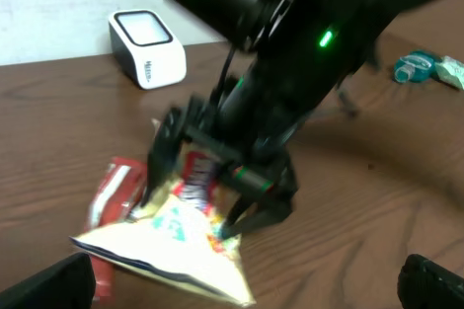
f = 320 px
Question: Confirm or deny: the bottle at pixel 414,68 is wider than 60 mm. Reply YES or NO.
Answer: YES.

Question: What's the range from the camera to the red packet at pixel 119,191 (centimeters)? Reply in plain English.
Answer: The estimated depth of the red packet at pixel 119,191 from the camera is 32.7 cm.

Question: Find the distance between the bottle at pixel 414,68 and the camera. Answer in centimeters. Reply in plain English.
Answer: Looking through the camera, the bottle at pixel 414,68 is about 69.2 cm away.

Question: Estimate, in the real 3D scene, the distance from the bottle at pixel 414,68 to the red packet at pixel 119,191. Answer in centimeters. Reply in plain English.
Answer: Straight-line distance, the bottle at pixel 414,68 to the red packet at pixel 119,191: 65.7 cm.

